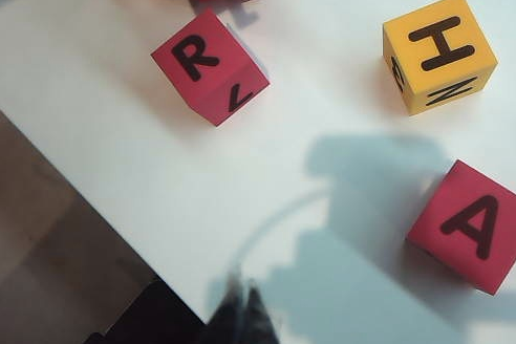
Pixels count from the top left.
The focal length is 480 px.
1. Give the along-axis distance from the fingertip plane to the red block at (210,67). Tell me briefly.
Around 213 millimeters forward.
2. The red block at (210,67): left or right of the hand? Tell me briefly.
Left, no doubt.
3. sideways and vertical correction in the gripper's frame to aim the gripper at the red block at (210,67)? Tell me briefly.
You'd move 46 millimeters left and 54 millimeters down.
